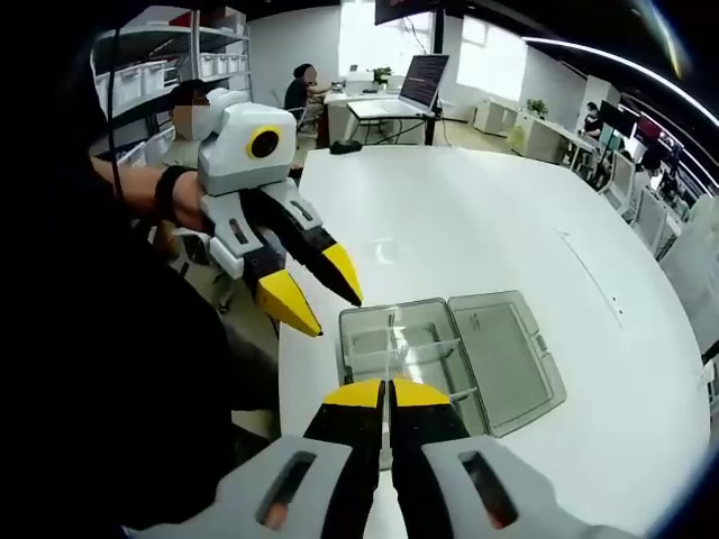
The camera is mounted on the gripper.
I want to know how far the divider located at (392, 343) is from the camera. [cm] approx. 27.0 centimetres
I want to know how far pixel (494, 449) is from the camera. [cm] approx. 4.9 centimetres
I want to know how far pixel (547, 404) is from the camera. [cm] approx. 18.3 centimetres
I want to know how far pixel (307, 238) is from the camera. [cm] approx. 17.3 centimetres
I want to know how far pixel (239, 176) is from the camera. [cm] approx. 14.3 centimetres
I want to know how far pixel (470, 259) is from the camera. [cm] approx. 36.6 centimetres
